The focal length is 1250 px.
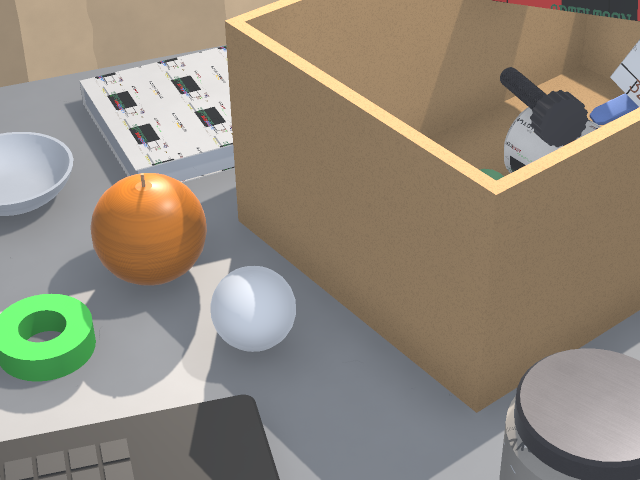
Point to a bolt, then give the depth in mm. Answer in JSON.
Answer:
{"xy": [548, 111], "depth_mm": 889}

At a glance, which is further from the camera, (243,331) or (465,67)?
(465,67)

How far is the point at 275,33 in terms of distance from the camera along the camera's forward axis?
2.851 feet

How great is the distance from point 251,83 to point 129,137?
18.5 cm

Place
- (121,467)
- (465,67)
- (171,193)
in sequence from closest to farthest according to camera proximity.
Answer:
(121,467)
(171,193)
(465,67)

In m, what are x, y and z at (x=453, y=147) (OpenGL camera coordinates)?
(0.109, 0.076, -1.021)

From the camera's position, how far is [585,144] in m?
0.723

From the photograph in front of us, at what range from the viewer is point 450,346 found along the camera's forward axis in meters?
0.783

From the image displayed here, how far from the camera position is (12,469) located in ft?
2.431

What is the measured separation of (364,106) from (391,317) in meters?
0.150

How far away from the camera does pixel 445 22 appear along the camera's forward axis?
97.7 cm

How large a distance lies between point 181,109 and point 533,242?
40.0cm

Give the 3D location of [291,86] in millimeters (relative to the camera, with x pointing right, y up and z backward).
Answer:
(-19, 100, -812)

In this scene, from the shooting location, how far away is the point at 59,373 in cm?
81.8

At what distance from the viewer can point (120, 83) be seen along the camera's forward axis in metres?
1.068

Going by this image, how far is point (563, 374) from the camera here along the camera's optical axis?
63.2cm

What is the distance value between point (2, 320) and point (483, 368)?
321 mm

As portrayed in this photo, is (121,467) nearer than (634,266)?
Yes
